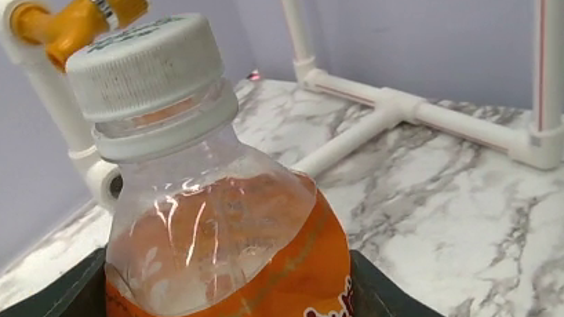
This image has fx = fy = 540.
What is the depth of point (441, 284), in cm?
47.1
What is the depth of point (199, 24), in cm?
10.2
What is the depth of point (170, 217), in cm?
11.0
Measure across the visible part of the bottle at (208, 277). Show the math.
Real span ~ 5.5 cm
Endpoints: (107, 294), (347, 254)
Apparent span = sqrt((347 - 107)**2 + (294 - 254)**2) = 243 px
